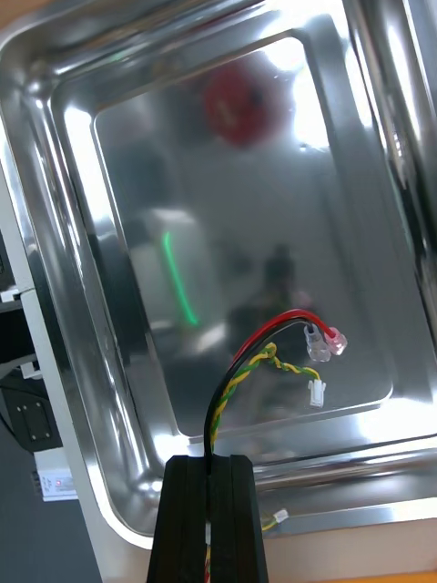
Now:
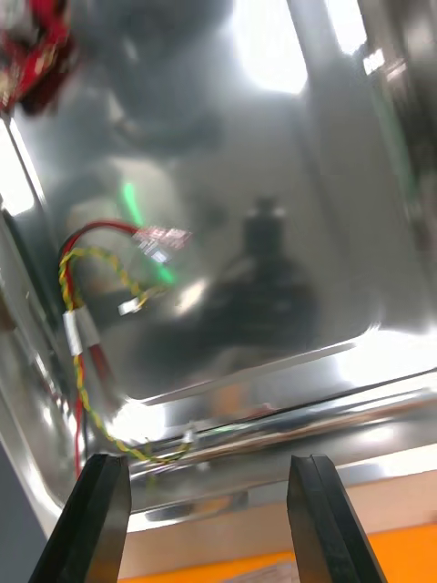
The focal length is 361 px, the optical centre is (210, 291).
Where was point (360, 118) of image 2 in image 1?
[394, 228]
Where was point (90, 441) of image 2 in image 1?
[148, 466]
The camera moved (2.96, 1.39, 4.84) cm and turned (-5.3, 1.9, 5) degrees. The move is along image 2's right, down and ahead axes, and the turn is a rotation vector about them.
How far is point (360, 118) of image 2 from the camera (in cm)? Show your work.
Same point in image 1: (394, 228)
Lens distortion: small
Corrected for the turn = (394, 228) rotated by (5.3, -1.9, -5) degrees = (375, 179)
Shift in y = 179 - 118 = 61 px
Pixels from centre = 179 - 291 = -112 px
Depth = (focal length * move down - pixels from centre * move ahead) / shift = (361 * 1.39 - (-112) * 4.84) / 61 = (501.79 - (-542.08)) / 61 = 1043.87 / 61 = 17.1 cm
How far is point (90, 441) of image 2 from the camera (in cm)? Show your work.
Same point in image 1: (148, 466)
Lens distortion: small
Corrected for the turn = (148, 466) rotated by (5.3, -1.9, -5) degrees = (152, 432)
Shift in x = 152 - 90 = 62 px
Pixels from centre = 152 - 210 = -58 px
Depth = (focal length * move right - pixels from centre * move ahead) / shift = (361 * 2.96 - (-58) * 4.84) / 62 = (1068.56 - (-280.72)) / 62 = 1349.28 / 62 = 21.8 cm
